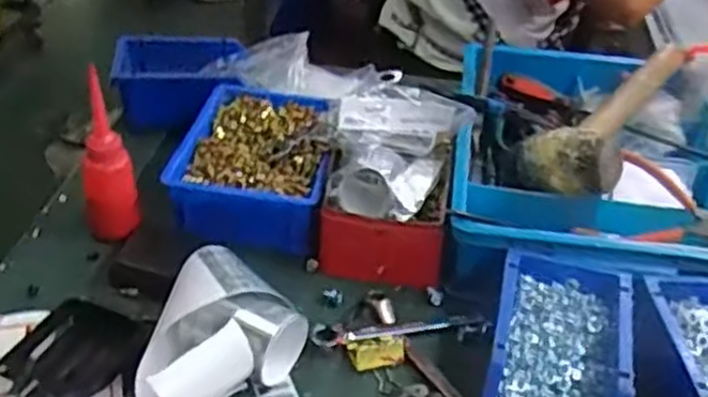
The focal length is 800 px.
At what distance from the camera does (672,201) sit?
764 mm

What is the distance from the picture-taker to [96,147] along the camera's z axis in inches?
28.76

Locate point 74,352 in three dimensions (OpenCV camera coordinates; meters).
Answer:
(-0.225, 0.124, 0.637)

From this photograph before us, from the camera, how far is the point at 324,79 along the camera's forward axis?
92.2cm

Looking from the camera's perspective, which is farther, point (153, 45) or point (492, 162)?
point (153, 45)

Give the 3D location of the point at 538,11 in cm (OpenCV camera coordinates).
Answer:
(28.7, -29.1, 126.4)

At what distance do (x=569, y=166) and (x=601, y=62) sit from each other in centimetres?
27.9

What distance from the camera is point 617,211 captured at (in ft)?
2.550

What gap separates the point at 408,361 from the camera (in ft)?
2.162

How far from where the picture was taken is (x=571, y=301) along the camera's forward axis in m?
0.663

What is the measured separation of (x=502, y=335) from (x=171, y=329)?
0.254 meters

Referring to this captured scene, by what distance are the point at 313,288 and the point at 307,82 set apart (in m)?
0.282

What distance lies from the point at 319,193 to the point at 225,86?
0.234 metres

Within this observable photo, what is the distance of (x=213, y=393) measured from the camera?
1.916ft

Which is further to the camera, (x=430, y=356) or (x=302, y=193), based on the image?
(x=302, y=193)

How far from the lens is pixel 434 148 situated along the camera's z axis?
2.737ft

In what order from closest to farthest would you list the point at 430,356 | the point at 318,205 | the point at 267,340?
the point at 267,340
the point at 430,356
the point at 318,205

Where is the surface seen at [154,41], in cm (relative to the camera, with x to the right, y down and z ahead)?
(-24.4, -19.2, 98.7)

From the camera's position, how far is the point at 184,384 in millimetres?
564

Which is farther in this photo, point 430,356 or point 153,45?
point 153,45

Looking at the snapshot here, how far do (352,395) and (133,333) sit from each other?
0.186 metres

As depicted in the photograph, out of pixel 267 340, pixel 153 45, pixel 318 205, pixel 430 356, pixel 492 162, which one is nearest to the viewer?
pixel 267 340

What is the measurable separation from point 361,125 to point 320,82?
0.159 meters
